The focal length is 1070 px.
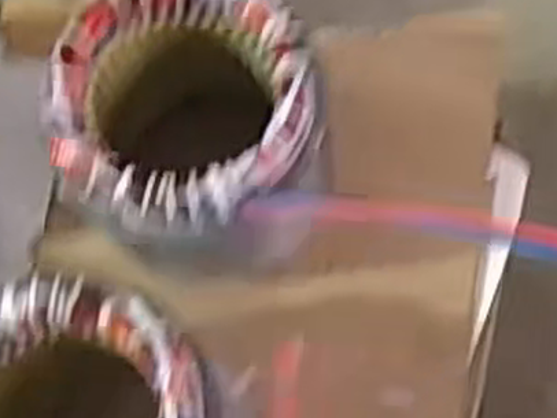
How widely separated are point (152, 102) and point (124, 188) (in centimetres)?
14.2

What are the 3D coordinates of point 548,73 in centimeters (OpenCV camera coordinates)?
(46.7, -23.7, 181.6)

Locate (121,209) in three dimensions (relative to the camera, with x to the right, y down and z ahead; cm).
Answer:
(-8.0, 0.0, 56.8)

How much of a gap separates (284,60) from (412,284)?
17.3cm

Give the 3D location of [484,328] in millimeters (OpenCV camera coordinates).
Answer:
(131, 76, 669)

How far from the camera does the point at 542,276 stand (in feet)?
4.51

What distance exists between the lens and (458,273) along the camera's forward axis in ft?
2.20

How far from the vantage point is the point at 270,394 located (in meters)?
0.63

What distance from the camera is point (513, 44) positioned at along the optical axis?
71.75 inches

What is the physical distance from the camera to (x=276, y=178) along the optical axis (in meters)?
0.57

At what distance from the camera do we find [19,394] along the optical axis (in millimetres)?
643

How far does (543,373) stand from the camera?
4.478 feet

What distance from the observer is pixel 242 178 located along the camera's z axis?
55.9cm

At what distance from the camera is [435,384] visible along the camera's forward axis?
25.95 inches
